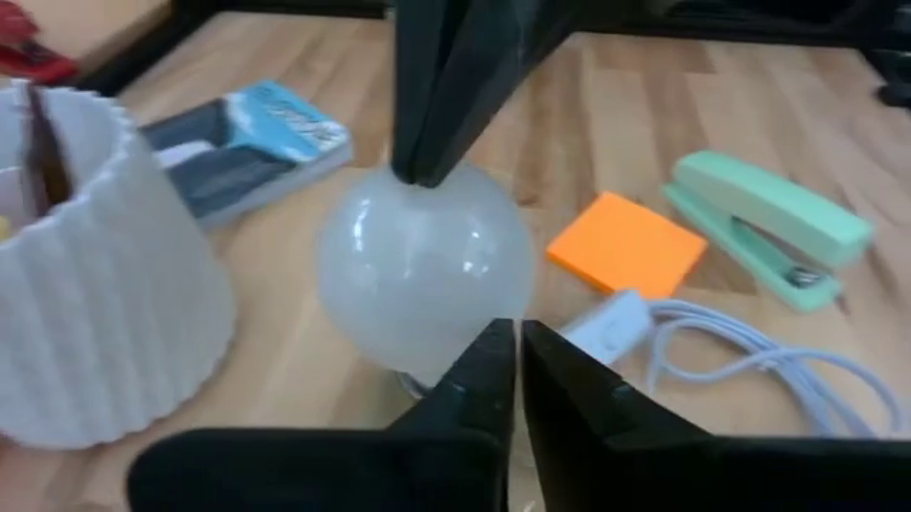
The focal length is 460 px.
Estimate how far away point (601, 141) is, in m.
0.374
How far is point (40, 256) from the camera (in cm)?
14.4
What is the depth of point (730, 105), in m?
0.408
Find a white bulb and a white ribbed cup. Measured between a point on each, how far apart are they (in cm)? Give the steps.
White bulb: at (424, 260), depth ≈ 11.4 cm
White ribbed cup: at (118, 300), depth ≈ 17.2 cm
Difference across the image ≈ 12.1 cm
Depth difference = 17.2 − 11.4 = 5.8 cm
Total distance = √(difference across the image² + depth difference²) = √(12.1² + 5.8²) = 13.4 cm
